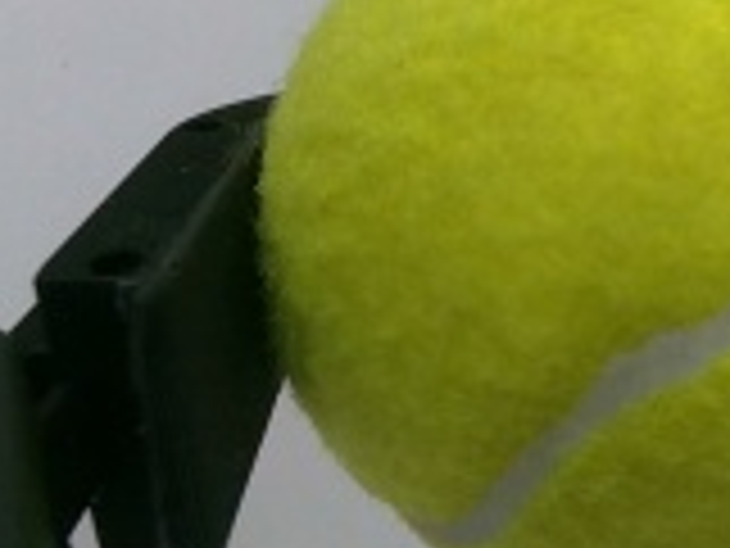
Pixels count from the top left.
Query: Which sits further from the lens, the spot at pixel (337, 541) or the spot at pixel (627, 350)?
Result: The spot at pixel (337, 541).
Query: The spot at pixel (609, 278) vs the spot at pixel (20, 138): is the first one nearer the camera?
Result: Yes.
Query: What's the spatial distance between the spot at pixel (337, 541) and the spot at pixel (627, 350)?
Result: 139 millimetres.
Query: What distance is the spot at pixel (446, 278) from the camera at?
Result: 74 millimetres.
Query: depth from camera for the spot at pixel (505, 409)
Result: 75 millimetres.
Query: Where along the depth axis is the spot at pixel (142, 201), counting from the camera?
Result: 91 millimetres.
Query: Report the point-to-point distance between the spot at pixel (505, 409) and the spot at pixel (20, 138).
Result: 220 millimetres.
